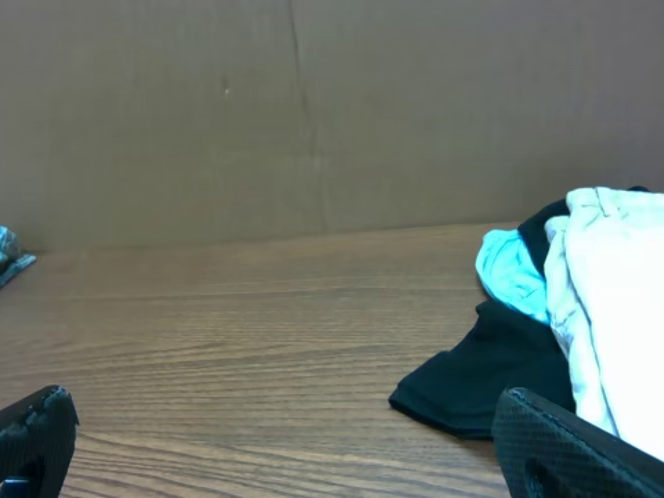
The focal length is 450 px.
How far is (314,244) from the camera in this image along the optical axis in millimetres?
625

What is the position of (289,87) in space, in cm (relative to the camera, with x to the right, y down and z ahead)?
(-5.4, -20.1, 55.6)

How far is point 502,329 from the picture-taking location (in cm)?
38.5

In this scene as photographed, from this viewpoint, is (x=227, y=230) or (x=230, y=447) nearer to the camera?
(x=230, y=447)

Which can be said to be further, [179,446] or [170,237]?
[170,237]

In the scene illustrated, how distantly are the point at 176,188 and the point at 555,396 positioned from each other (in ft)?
1.76

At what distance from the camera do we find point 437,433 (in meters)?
0.32

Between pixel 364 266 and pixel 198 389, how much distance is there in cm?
25.0

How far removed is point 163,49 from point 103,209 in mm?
281

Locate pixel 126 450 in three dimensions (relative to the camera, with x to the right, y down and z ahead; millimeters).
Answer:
(-159, 156, 330)

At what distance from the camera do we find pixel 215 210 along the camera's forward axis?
2.157ft

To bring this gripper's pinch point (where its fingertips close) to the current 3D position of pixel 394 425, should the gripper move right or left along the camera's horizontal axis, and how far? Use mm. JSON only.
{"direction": "right", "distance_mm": 55}

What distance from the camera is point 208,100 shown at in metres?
0.57

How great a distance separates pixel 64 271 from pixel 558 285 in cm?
66.3

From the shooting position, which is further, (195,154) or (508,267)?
(195,154)

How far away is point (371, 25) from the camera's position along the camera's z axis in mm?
513

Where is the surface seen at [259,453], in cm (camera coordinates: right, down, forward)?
(-5.3, 14.6, 31.8)

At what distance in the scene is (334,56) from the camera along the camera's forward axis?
0.53 metres

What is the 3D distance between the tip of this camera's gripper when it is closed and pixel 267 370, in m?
0.32

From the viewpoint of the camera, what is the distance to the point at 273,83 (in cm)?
55.6

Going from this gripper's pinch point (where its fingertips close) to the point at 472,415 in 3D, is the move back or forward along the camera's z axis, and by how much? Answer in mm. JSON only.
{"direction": "forward", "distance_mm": 223}

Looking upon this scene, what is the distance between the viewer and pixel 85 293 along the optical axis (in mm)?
582

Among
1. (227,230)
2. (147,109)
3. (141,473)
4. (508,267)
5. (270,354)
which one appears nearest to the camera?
(141,473)

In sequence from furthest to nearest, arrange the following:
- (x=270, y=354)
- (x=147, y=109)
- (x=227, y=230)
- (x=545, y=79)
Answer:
(x=227, y=230)
(x=147, y=109)
(x=545, y=79)
(x=270, y=354)

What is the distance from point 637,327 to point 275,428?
0.26 meters

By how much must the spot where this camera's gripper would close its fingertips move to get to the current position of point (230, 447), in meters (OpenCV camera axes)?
(-0.065, 0.112, 0.230)

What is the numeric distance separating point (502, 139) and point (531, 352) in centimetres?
29.5
